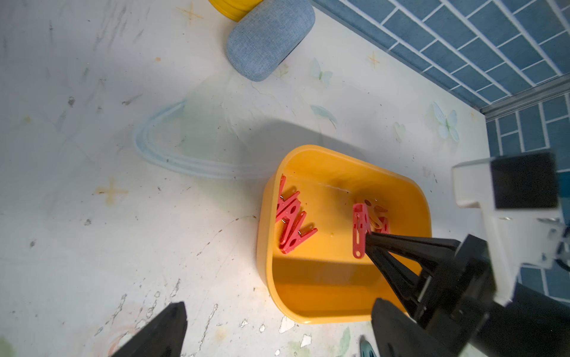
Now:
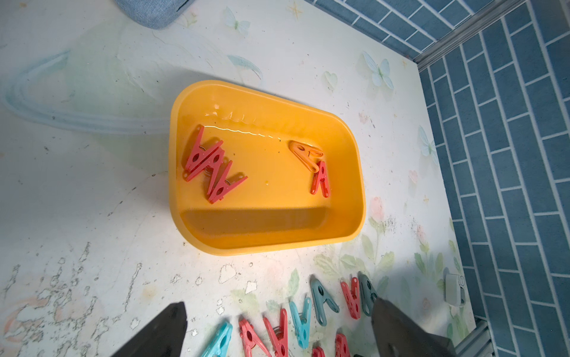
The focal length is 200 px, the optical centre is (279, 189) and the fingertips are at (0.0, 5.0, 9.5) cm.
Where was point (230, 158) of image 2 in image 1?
[304, 209]
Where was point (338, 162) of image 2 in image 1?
[405, 222]
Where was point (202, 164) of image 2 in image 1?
[281, 214]
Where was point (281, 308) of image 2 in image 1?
out of view
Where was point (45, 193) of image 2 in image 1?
[153, 230]
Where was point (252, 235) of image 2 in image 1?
[314, 287]
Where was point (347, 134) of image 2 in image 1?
[421, 198]
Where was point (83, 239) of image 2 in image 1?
[175, 276]
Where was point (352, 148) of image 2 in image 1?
[424, 212]
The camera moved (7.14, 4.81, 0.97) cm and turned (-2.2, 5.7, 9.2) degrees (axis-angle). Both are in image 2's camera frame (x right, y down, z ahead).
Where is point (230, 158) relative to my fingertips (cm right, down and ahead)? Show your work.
Same point in image 1: (304, 209)
Lens distortion: small
With the camera's turn undone = (304, 209) rotated by (2.2, -5.7, -9.2) degrees = (286, 199)
Shift in x = 286 - 230 = 56 px
Pixels from centre = 286 - 279 = 7 px
Depth = (focal length * move right - pixels from centre * move ahead) / shift = (200 * 7.14 - 7 * 0.97) / 56 = (1428 - 6.79) / 56 = 1421.21 / 56 = 25.4 cm
Right of the camera ≈ -6.2 cm
Down from the camera ≈ -3.6 cm
Offset = (right, down, depth) - fingertips = (-6.2, -3.6, 25.4) - (0.0, 5.0, 9.5) = (-6.2, -8.6, 15.9) cm
Between the fingers? no
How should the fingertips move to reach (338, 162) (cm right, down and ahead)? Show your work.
Same point in image 1: (405, 222)
Lens distortion: small
With the camera's turn undone = (405, 222) rotated by (2.2, -5.7, -9.2) degrees = (381, 195)
Shift in x = 381 - 338 = 43 px
Pixels from centre = 381 - 279 = 102 px
Depth = (focal length * move right - pixels from centre * move ahead) / shift = (200 * 7.14 - 102 * 0.97) / 43 = (1428 - 98.94) / 43 = 1329.06 / 43 = 30.9 cm
Right of the camera ≈ 9.2 cm
Down from the camera ≈ -3.9 cm
Offset = (right, down, depth) - fingertips = (9.2, -3.9, 30.9) - (0.0, 5.0, 9.5) = (9.2, -8.9, 21.4) cm
Between the fingers? no
